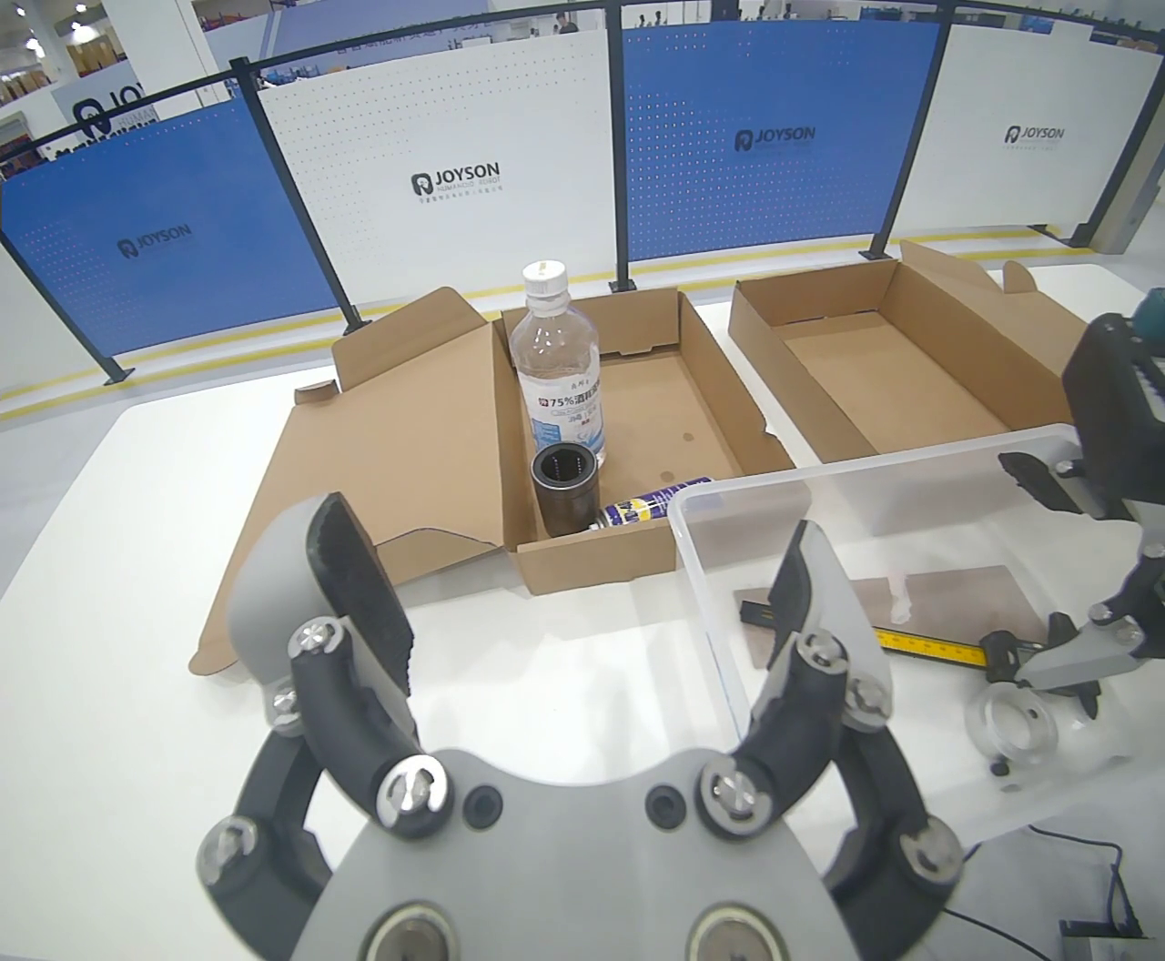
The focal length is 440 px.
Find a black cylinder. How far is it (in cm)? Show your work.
Position in the image: (565, 490)
Endpoints: (536, 494), (599, 480)
Apparent span = √((599 - 536)² + (494 - 480)²) = 65 px
Actual span ≈ 4.8 cm
Depth = focal length · actual span / apparent span = 440 · 4.8 / 65 = 32.5 cm
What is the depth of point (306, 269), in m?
2.140
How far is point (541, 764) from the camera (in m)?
0.270
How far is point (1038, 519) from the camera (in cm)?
34.0
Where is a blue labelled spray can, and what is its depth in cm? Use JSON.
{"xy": [646, 505], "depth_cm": 33.1}
